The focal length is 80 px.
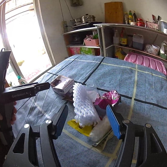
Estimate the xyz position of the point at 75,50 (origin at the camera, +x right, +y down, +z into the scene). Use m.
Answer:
(-0.145, -0.581, 1.314)

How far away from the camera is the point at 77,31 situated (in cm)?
95.0

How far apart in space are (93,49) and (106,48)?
0.787ft

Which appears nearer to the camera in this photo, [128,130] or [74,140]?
[128,130]

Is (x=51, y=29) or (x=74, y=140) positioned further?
(x=51, y=29)

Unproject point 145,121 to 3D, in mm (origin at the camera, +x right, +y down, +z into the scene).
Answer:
(142, 86, 124)

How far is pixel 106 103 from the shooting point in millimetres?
151

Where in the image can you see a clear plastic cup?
[91, 86]

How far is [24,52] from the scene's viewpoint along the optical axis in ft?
3.557

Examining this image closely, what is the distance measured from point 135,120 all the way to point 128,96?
7.3cm

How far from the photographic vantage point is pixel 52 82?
0.811 ft

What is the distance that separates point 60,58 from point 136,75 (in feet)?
4.384

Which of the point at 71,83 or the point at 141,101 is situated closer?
the point at 141,101

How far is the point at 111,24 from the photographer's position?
0.634 m

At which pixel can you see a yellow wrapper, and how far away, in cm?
[79,127], 13.5 cm

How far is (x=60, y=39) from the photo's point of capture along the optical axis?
3.878 feet

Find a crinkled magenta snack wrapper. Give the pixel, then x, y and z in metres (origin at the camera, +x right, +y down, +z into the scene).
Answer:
(108,98), at (0.053, 0.032, 0.160)

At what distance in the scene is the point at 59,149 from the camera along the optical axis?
120 mm

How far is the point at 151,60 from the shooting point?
0.687 m

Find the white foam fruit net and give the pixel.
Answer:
(85, 106)

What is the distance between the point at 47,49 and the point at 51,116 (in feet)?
4.245

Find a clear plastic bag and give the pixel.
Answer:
(100, 131)
